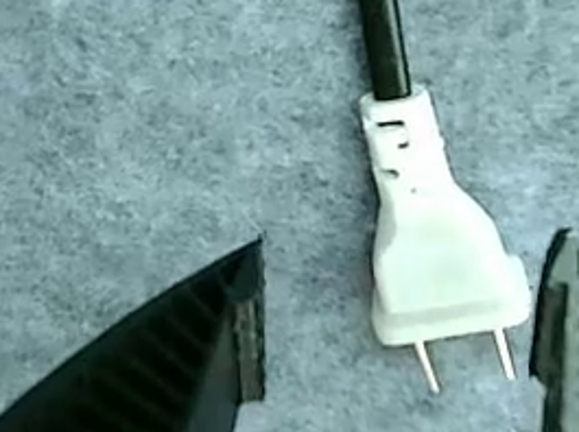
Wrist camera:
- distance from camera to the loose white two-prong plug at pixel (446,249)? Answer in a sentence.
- It's 0.15m away.
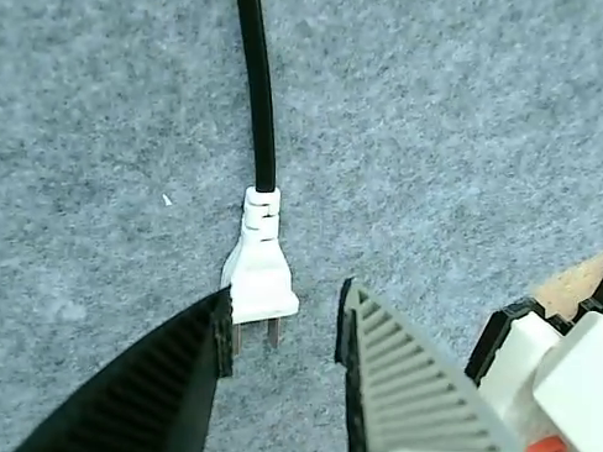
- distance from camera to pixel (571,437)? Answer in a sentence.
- It's 0.20m away.
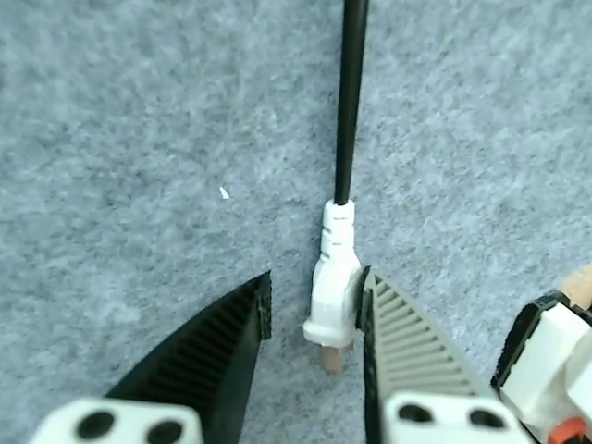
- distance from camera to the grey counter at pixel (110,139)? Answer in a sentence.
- It's 0.09m away.
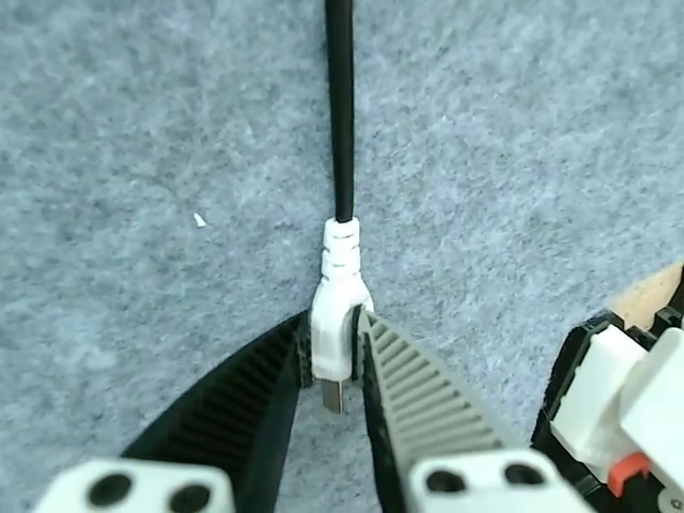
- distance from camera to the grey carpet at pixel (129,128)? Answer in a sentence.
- It's 0.09m away.
